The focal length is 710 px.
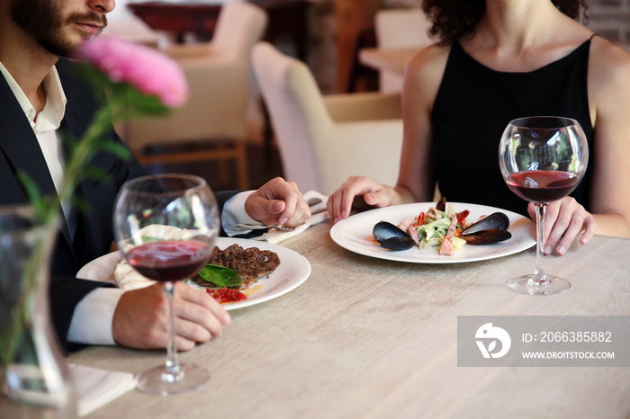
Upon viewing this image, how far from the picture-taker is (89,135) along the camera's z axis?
0.54 metres

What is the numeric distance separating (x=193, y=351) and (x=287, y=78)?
6.06 feet

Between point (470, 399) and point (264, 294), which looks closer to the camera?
point (470, 399)

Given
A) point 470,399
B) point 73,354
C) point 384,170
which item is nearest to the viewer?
point 470,399

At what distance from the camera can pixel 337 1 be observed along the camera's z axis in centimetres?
611

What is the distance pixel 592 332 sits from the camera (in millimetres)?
923

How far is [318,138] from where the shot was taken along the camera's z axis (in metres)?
2.74

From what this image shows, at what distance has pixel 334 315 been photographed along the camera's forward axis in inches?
39.1

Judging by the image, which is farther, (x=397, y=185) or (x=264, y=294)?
(x=397, y=185)

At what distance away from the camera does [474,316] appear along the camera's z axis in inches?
38.4

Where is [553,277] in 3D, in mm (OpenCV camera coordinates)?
(371, 106, 1100)

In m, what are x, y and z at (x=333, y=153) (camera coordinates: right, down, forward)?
(0.07, -0.22, 2.77)

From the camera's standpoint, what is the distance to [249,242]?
1.28m

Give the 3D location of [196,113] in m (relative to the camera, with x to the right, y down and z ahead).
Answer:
(-0.76, -0.61, 4.52)

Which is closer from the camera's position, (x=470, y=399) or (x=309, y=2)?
(x=470, y=399)

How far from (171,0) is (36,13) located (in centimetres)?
653

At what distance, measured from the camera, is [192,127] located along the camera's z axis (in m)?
4.54

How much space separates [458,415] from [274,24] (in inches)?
238

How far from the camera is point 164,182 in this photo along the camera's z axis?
0.84 meters

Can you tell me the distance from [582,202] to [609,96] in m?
0.27

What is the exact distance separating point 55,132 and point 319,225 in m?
0.60

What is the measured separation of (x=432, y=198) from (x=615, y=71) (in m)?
0.58

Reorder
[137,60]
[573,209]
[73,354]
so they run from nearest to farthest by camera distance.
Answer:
[137,60] < [73,354] < [573,209]
